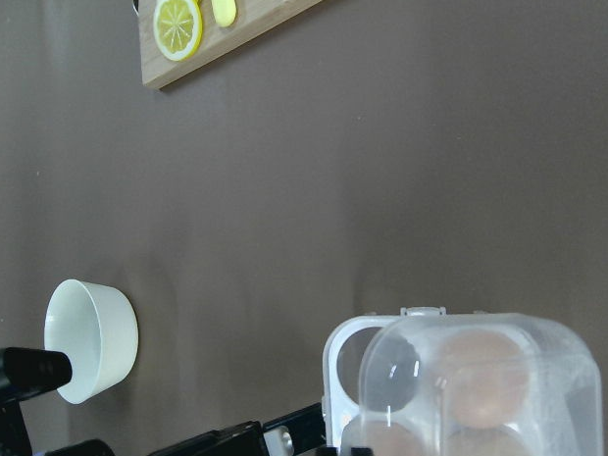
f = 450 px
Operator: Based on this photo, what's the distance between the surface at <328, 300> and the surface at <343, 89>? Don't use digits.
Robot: fifteen centimetres
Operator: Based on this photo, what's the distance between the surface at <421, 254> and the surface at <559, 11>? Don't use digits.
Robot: fifteen centimetres
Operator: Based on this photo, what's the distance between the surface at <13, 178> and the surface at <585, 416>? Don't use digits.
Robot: seventy-four centimetres
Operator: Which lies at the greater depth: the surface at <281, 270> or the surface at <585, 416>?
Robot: the surface at <281, 270>
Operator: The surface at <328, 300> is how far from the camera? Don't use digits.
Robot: thirty-two centimetres
